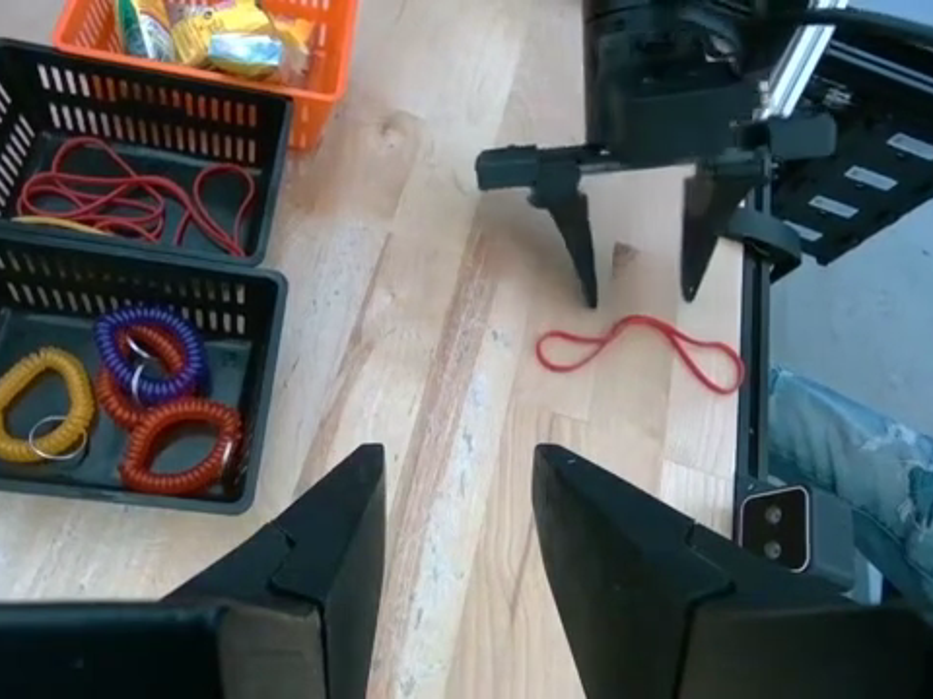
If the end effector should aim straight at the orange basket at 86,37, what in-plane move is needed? Go 183mm left and 103mm up.
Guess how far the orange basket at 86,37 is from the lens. Maybe 343mm.
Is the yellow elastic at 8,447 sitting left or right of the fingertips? Easy: left.
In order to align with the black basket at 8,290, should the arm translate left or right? Should be left.
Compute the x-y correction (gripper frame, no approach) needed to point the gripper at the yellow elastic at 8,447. You'd move 186mm left and 79mm down.
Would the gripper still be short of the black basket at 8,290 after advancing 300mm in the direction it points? no
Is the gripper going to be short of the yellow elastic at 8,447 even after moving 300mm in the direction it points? no
